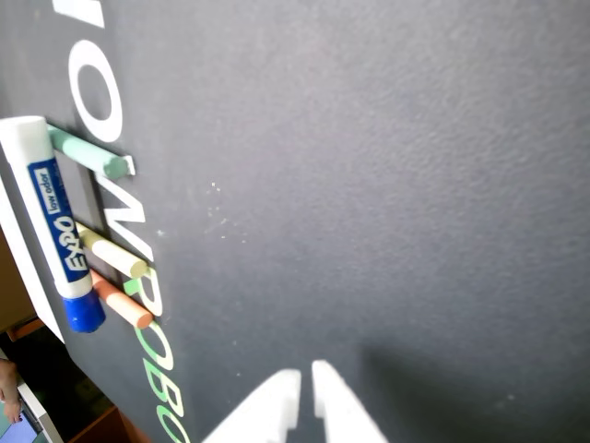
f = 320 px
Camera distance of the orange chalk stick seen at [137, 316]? 0.169 meters.
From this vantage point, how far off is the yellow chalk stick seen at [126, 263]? 0.152 meters.
